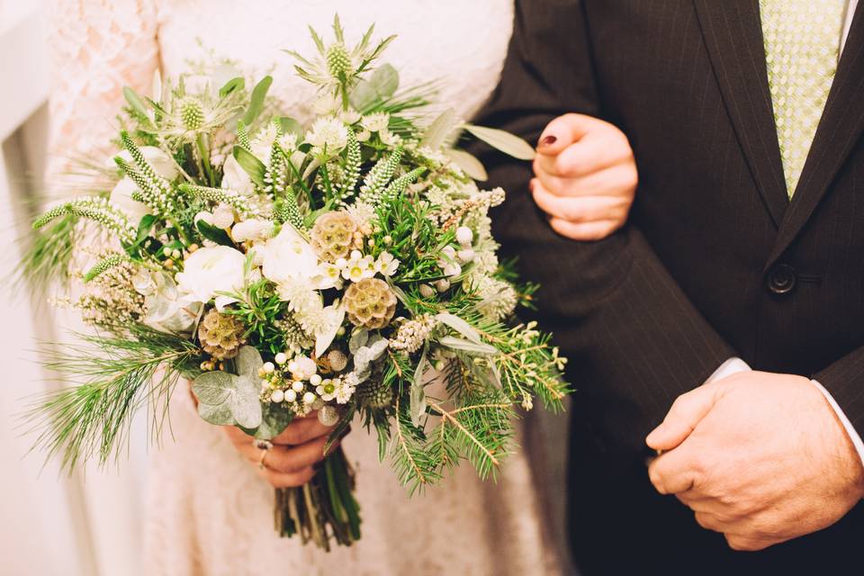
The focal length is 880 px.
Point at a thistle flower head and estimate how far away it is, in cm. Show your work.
Pixel: (339, 60)
Edge pixels: (301, 76), (395, 37)
Size in the image = sqrt((395 - 301)**2 + (76 - 37)**2) = 102 px
True size ~ 6.0 cm
Distance = focal length * true size / size in the image = 880 * 6.0 / 102 = 51.8 cm
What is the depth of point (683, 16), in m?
0.566
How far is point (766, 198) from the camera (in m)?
0.562
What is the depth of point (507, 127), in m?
0.632
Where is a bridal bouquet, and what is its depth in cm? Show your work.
Pixel: (294, 280)
Edge pixels: (33, 226), (564, 361)
Size in the image = sqrt((564 - 33)**2 + (361 - 226)**2) = 548 px
True size ~ 31.9 cm
Distance = focal length * true size / size in the image = 880 * 31.9 / 548 = 51.2 cm
